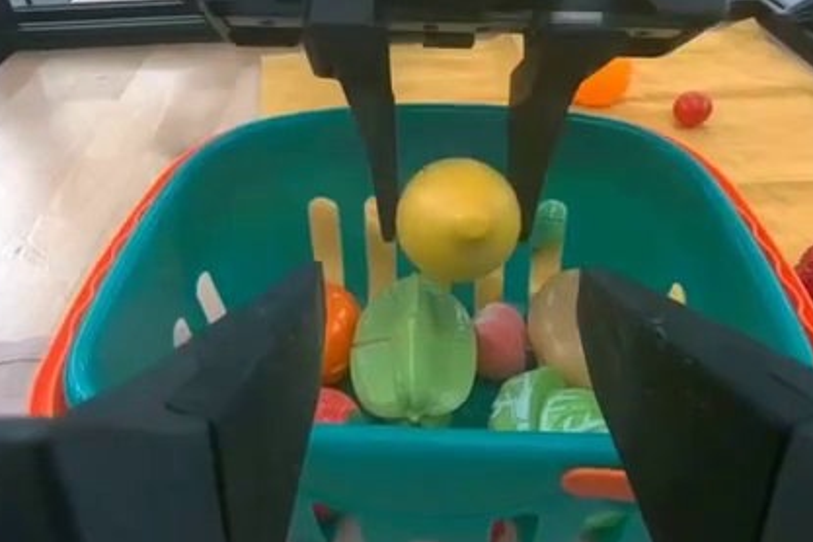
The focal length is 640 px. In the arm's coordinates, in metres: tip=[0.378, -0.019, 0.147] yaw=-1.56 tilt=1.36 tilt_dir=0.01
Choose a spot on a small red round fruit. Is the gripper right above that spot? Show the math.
Small red round fruit: pixel (693, 106)
Spot straight below the gripper: below the image
Error right in the image ≈ 0.198 m
Error up in the image ≈ 0.331 m
Image right, in the arm's axes = (cos(yaw), sin(yaw)) = (cos(-1.56), sin(-1.56)) = (0.011, -1.000)
Image up, in the arm's axes = (-sin(yaw), cos(yaw)) = (1.000, 0.011)
Move = error right × image right + error up × image up = 0.198 × (0.011, -1.000) + 0.331 × (1.000, 0.011) = (0.333, -0.194) m
Target = tip + move = (0.378, -0.019) + (0.333, -0.194) = (0.711, -0.213) m
Length of the move = √(0.333² + (-0.194)²) = 0.385 m
Lined up (within 0.02 m)? 0.385 ≥ 0.02, so no
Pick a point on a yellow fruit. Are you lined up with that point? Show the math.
Yellow fruit: pixel (459, 215)
Spot straight below the gripper: below the image
Error right in the image ≈ 0.011 m
Error up in the image ≈ 0.094 m
Image right, in the arm's axes = (cos(yaw), sin(yaw)) = (cos(-1.56), sin(-1.56)) = (0.011, -1.000)
Image up, in the arm's axes = (-sin(yaw), cos(yaw)) = (1.000, 0.011)
Move = error right × image right + error up × image up = 0.011 × (0.011, -1.000) + 0.094 × (1.000, 0.011) = (0.094, -0.010) m
Target = tip + move = (0.378, -0.019) + (0.094, -0.010) = (0.472, -0.029) m
Length of the move = √(0.094² + (-0.010)²) = 0.095 m
Lined up (within 0.02 m)? 0.095 ≥ 0.02, so no
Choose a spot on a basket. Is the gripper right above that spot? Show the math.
Basket: pixel (671, 232)
Spot straight below the gripper: below the image
Error right in the image ≈ 0.101 m
Error up in the image ≈ 0.131 m
Image right, in the arm's axes = (cos(yaw), sin(yaw)) = (cos(-1.56), sin(-1.56)) = (0.011, -1.000)
Image up, in the arm's axes = (-sin(yaw), cos(yaw)) = (1.000, 0.011)
Move = error right × image right + error up × image up = 0.101 × (0.011, -1.000) + 0.131 × (1.000, 0.011) = (0.132, -0.100) m
Target = tip + move = (0.378, -0.019) + (0.132, -0.100) = (0.510, -0.119) m
Length of the move = √(0.132² + (-0.100)²) = 0.166 m
Lined up (within 0.02 m)? 0.166 ≥ 0.02, so no
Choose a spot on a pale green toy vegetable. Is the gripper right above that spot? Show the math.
Pale green toy vegetable: pixel (416, 346)
Spot straight below the gripper: below the image
Error right in the image ≈ -0.004 m
Error up in the image ≈ 0.098 m
Image right, in the arm's axes = (cos(yaw), sin(yaw)) = (cos(-1.56), sin(-1.56)) = (0.011, -1.000)
Image up, in the arm's axes = (-sin(yaw), cos(yaw)) = (1.000, 0.011)
Move = error right × image right + error up × image up = -0.004 × (0.011, -1.000) + 0.098 × (1.000, 0.011) = (0.098, 0.005) m
Target = tip + move = (0.378, -0.019) + (0.098, 0.005) = (0.476, -0.014) m
Length of the move = √(0.098² + 0.005²) = 0.098 m
Lined up (within 0.02 m)? 0.098 ≥ 0.02, so no
